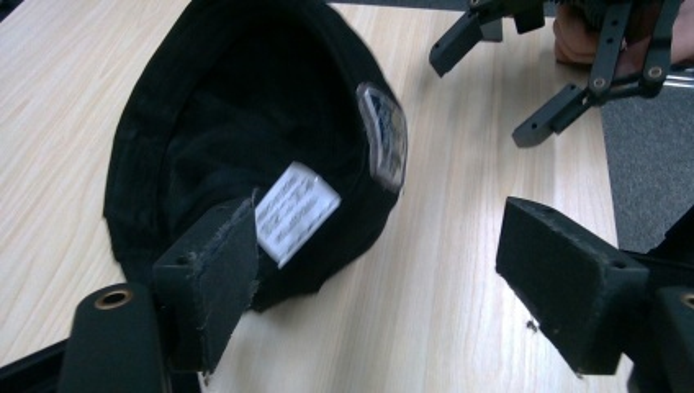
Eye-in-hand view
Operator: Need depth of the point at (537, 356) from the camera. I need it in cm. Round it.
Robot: 19 centimetres
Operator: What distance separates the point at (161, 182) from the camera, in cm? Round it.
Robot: 25 centimetres
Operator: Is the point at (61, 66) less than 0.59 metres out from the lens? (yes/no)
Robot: Yes
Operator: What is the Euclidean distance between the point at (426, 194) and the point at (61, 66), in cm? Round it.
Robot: 36 centimetres
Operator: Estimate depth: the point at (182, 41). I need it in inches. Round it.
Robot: 10 inches
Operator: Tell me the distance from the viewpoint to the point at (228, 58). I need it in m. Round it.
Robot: 0.25 metres
